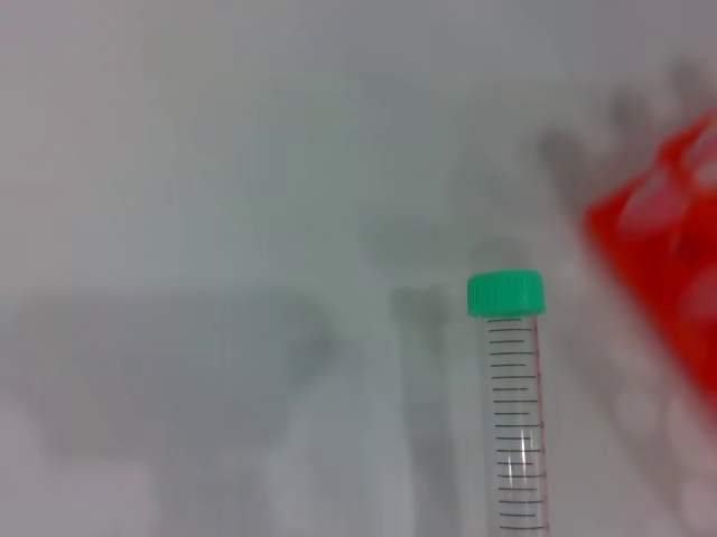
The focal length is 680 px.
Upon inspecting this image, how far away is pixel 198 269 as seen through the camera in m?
0.220

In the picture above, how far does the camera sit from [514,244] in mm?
246

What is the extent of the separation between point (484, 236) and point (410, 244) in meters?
0.028

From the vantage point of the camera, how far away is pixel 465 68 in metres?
0.264

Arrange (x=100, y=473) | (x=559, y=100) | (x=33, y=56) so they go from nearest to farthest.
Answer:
(x=100, y=473), (x=33, y=56), (x=559, y=100)

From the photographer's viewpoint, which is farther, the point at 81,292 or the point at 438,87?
the point at 438,87

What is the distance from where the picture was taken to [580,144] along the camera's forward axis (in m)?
0.264

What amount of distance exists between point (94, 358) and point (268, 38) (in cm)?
12.8

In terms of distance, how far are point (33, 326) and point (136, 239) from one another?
0.130 feet

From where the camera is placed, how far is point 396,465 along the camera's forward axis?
212mm

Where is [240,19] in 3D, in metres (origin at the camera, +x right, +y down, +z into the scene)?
(-0.040, -0.092, 0.250)

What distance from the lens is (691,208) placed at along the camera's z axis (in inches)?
8.49

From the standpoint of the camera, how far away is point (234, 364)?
21.2 centimetres

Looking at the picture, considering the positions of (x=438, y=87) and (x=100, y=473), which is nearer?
(x=100, y=473)

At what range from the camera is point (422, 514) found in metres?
0.209

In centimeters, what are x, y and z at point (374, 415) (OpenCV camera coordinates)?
(0.7, 4.6, 21.6)

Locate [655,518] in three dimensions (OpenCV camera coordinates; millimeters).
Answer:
(99, 81, 224)

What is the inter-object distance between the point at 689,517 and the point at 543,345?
0.072 m

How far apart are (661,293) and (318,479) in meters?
0.134

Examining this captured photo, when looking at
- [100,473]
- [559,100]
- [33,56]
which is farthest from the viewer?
[559,100]

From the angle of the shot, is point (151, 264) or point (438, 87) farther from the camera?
point (438, 87)

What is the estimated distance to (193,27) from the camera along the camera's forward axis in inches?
9.64
